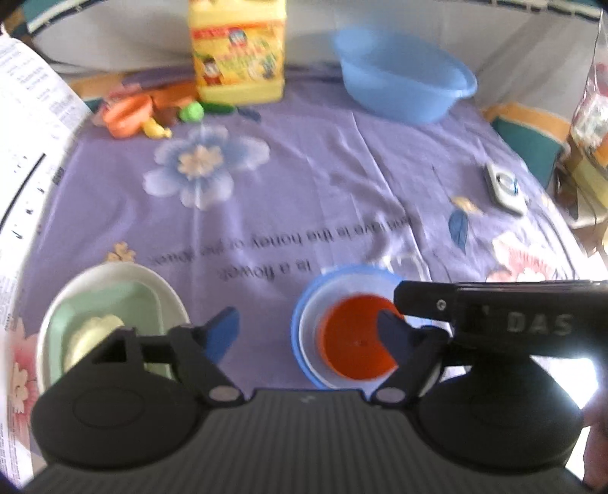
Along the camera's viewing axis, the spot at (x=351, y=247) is 28.0 centimeters out.
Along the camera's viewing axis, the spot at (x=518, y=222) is 31.1 centimeters out.
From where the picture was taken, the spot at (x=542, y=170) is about 44.3 centimeters away.
